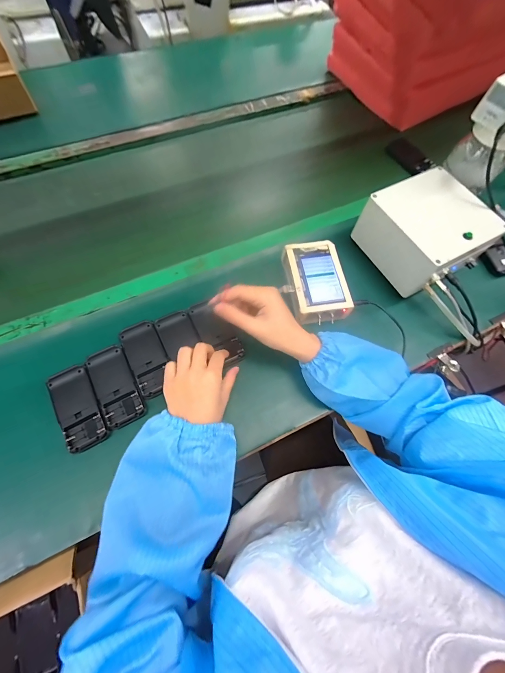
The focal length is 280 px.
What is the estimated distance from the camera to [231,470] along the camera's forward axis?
13.61 inches

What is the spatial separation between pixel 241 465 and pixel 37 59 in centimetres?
129.6

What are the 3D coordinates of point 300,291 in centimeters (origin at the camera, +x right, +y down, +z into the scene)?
(7.7, -7.3, 44.8)

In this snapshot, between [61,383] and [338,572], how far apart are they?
1.338ft

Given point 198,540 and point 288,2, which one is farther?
point 288,2

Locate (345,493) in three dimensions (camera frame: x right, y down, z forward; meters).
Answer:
(0.112, 0.189, 0.333)

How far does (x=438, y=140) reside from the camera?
0.58 metres

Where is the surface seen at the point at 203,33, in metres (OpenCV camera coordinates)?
(-0.140, -0.860, 0.787)

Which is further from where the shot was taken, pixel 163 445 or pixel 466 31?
pixel 466 31

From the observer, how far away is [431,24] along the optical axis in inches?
20.30

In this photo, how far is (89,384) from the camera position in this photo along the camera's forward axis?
0.40m

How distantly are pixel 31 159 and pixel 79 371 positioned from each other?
1.622ft

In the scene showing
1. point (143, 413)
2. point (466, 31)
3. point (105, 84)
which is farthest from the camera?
point (105, 84)

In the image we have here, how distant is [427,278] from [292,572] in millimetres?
443

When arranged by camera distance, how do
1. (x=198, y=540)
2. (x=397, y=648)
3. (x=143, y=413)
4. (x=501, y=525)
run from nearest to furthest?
(x=397, y=648), (x=501, y=525), (x=198, y=540), (x=143, y=413)

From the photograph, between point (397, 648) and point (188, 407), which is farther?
point (188, 407)

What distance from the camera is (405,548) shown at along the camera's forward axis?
229 millimetres

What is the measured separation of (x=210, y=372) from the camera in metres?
0.36

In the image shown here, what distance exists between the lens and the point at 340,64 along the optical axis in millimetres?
707

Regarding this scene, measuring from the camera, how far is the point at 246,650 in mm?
200

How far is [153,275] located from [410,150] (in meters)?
0.66

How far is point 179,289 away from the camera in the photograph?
52.4 cm

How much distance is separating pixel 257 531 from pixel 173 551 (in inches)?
5.38
